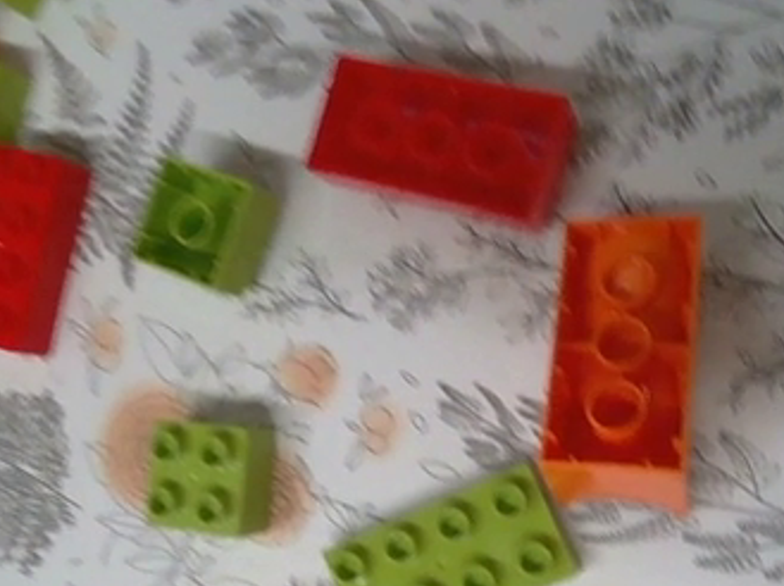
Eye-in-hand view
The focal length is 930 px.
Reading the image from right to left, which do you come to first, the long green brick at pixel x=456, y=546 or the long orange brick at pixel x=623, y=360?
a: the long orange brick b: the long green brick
a: the long orange brick
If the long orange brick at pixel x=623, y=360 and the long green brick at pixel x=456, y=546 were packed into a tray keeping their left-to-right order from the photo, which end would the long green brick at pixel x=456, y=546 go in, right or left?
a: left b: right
a: left
